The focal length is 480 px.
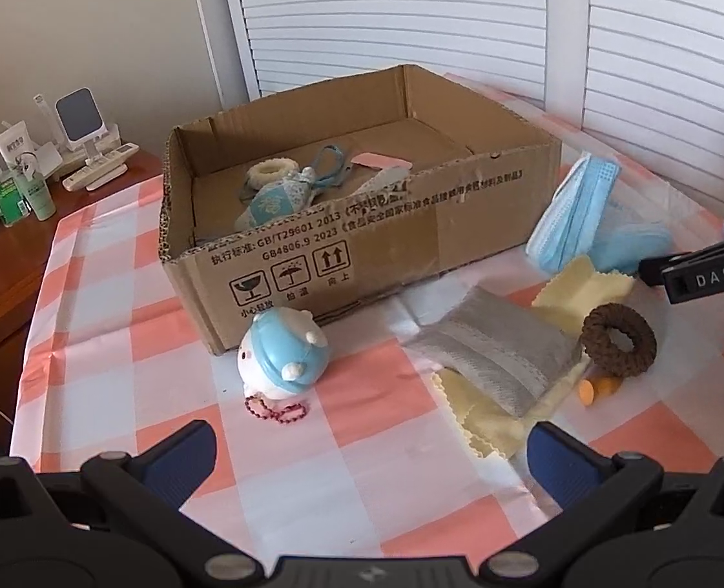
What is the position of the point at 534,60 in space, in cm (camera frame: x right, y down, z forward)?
(21.6, -29.7, 53.0)

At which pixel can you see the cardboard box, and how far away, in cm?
(351, 201), 25.5 cm

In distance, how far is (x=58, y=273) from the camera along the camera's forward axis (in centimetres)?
39.4

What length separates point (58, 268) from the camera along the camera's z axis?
0.399 metres

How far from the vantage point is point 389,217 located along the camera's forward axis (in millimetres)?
269

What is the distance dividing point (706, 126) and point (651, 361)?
0.326m

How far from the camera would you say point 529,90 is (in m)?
0.563

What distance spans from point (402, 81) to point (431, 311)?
296mm

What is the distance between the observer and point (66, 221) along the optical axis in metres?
0.475

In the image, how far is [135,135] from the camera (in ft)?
3.040

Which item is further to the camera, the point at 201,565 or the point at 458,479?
the point at 458,479

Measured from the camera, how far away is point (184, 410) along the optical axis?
26.3cm

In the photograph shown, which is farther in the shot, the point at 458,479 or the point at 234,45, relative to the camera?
the point at 234,45

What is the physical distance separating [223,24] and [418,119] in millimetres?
709

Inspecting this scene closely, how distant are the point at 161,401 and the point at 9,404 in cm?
46.7

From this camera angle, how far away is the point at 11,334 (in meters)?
0.509

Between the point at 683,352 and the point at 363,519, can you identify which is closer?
the point at 363,519

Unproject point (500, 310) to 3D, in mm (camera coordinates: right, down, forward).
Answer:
(77, 9, 261)
